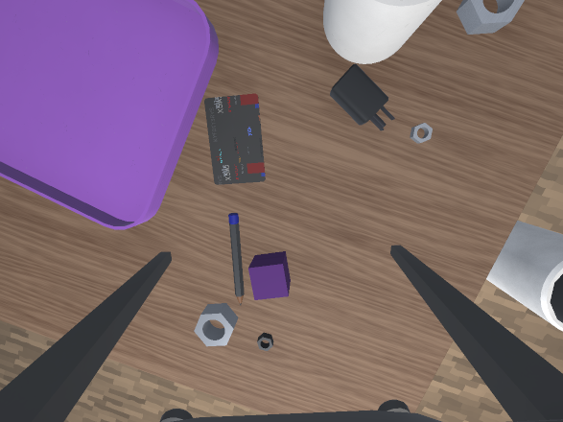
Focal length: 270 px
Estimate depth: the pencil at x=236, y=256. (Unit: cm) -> ~28.3 centimeters
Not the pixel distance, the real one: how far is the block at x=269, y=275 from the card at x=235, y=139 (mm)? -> ~139 millimeters
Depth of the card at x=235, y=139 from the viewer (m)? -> ~0.267 meters
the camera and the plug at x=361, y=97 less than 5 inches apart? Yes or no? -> no
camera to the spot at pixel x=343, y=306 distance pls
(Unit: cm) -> ~29.4 centimeters
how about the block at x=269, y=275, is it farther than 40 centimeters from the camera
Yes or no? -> no
